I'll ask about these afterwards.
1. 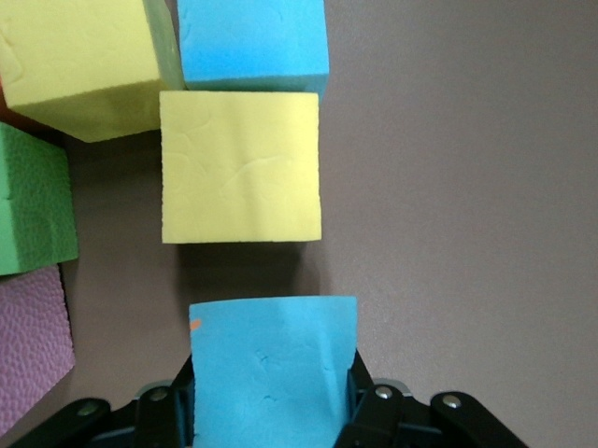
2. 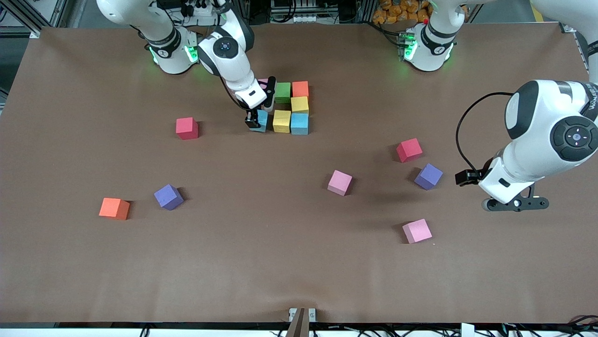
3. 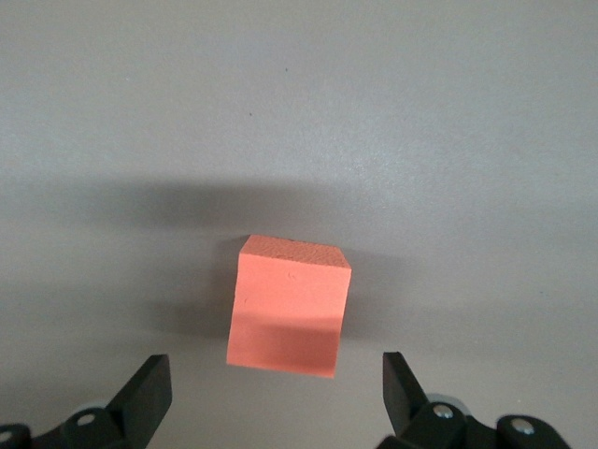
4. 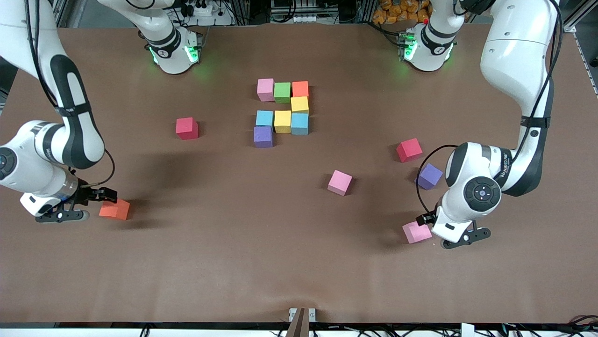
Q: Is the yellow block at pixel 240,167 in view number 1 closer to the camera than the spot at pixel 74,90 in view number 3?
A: yep
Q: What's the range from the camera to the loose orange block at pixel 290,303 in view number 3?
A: 189mm
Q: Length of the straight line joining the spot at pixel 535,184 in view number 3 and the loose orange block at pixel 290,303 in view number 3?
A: 185mm
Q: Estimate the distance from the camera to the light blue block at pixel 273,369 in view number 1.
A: 127mm
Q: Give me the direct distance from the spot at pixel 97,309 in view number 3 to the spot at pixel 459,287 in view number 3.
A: 248mm
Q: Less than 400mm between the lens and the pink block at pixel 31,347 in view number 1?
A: yep
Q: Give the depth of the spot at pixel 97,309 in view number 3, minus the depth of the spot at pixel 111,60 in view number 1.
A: 106mm
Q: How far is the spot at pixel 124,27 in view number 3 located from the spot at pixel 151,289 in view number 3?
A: 168mm
